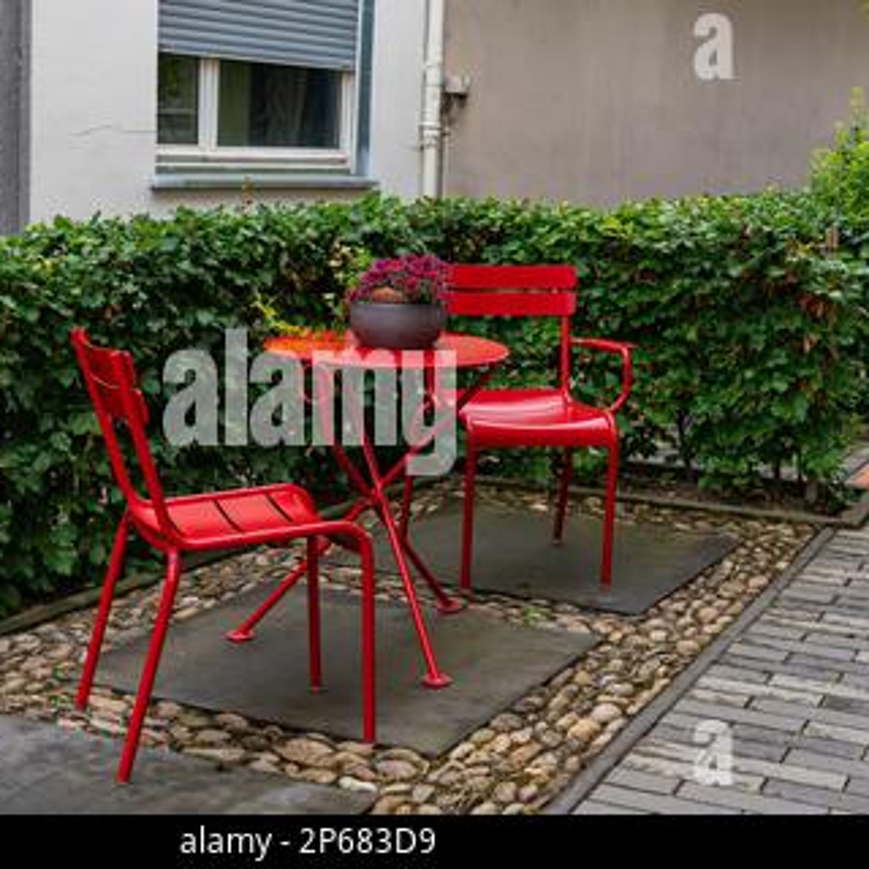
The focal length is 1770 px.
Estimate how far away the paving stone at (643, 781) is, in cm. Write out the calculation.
Opposite edges: (610, 776), (677, 787)
Actual span ≈ 16.6 cm
Span in the image = √((677 − 610)² + (787 − 776)²) = 68 px
Depth = focal length × actual span / span in the image = 1770 × 16.6 / 68 = 432.1 cm
